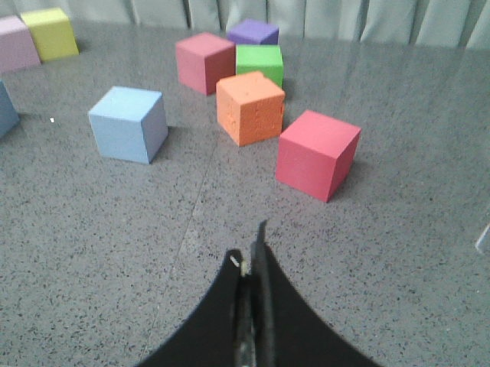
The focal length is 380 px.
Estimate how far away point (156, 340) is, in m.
0.279
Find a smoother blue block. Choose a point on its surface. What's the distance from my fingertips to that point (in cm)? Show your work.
Where the fingertips would meet: pixel (252, 277), depth: about 11.7 cm
Smoother blue block: pixel (128, 123), depth: about 39.3 cm
Ahead = object depth - fingertip depth = 39.3 - 11.7 = 27.6 cm
Right of the fingertips: about -12.2 cm
Down from the fingertips: about -8.5 cm
Straight-line distance = sqrt(ahead^2 + right^2 + down^2) = sqrt(27.6^2 + (-12.2)^2 + (-8.5)^2) = 31.4 cm
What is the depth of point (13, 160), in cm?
42.6
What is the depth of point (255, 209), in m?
0.377
